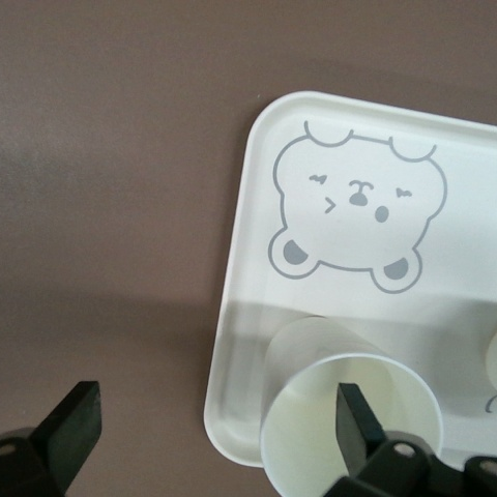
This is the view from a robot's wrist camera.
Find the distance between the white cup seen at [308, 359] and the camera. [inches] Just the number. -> 6.8
